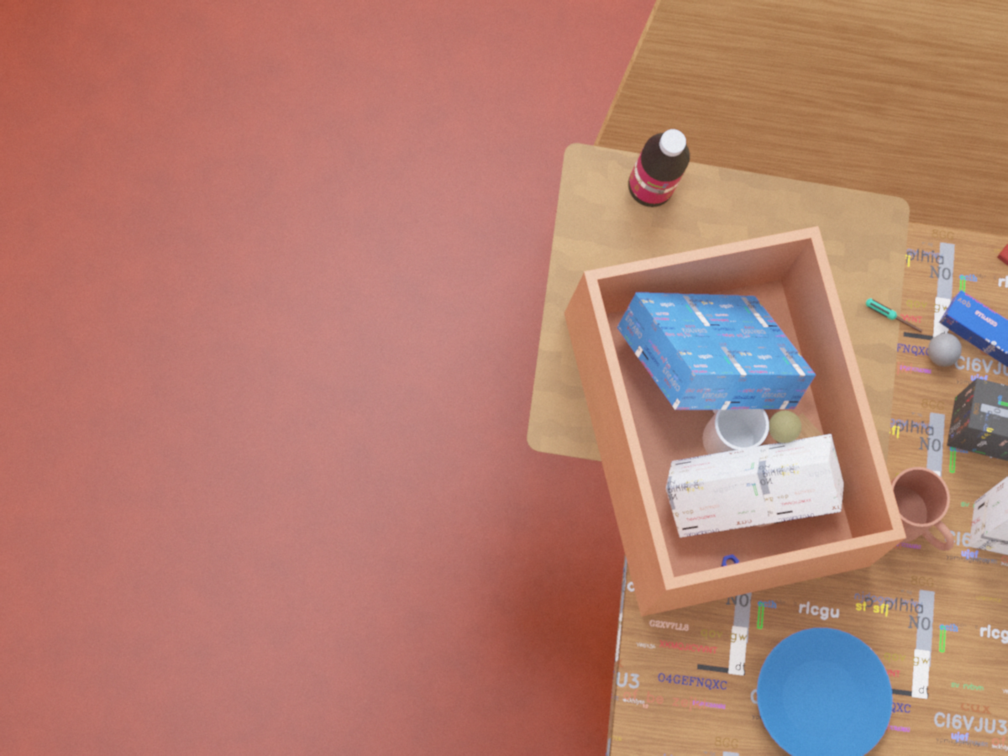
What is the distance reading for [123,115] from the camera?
418.9 cm

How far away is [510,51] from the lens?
4303 millimetres

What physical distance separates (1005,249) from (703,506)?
577 millimetres

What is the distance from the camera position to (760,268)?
127.32 inches

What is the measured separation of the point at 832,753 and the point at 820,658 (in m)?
0.121

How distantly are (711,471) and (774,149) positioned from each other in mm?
1005

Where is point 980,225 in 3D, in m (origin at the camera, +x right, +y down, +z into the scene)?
(0.781, -0.250, 4.205)

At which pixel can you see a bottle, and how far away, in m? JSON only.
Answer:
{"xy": [658, 169], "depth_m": 3.206}

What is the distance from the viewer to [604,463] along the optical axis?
10.514ft

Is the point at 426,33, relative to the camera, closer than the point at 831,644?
No

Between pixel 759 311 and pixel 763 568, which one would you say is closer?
pixel 763 568

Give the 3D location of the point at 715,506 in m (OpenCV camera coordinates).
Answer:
(0.256, 0.155, 3.107)

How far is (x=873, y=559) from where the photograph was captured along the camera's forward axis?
10.417 feet

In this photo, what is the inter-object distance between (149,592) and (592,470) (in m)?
0.729

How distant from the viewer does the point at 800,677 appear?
3171 mm

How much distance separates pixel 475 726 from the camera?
13.081 feet

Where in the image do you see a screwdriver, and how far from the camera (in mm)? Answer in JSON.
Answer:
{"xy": [888, 312], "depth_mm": 3306}

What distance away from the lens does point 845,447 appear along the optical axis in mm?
3182
